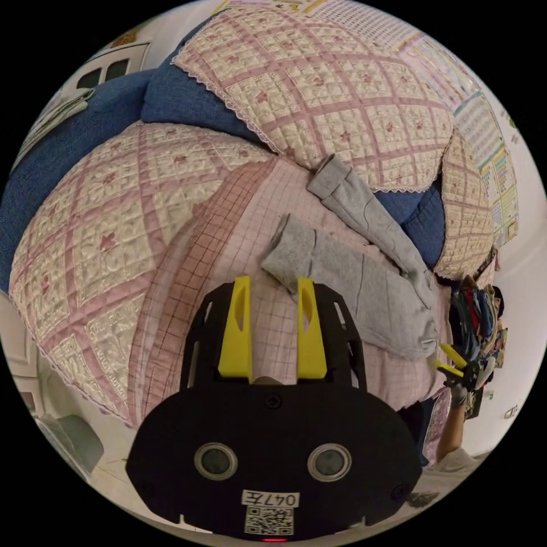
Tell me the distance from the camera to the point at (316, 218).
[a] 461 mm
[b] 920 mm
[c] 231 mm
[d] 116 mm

a

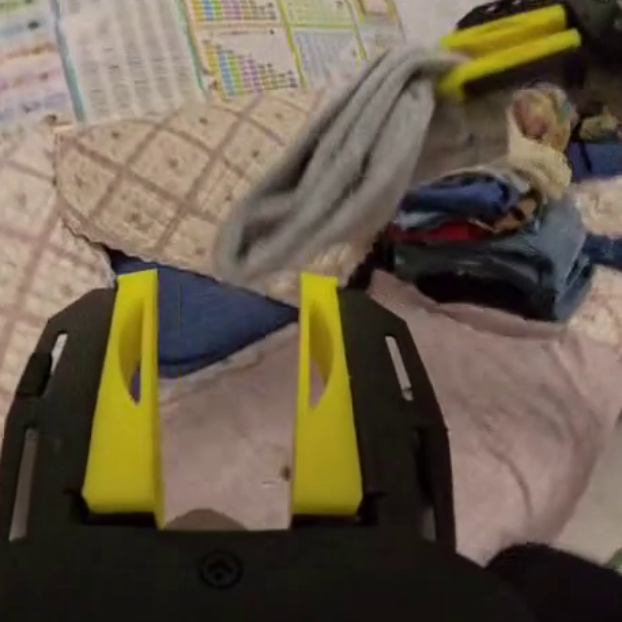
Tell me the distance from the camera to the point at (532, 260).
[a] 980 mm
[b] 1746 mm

a

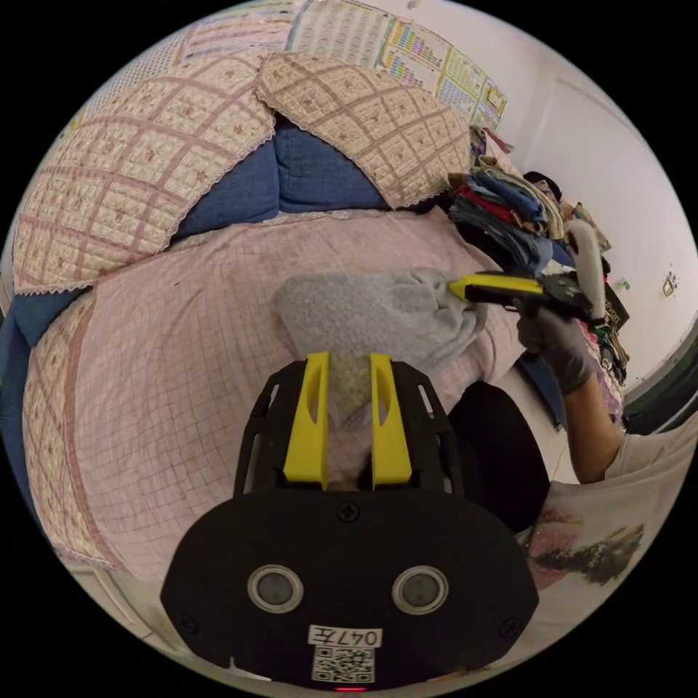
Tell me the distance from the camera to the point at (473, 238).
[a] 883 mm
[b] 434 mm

a

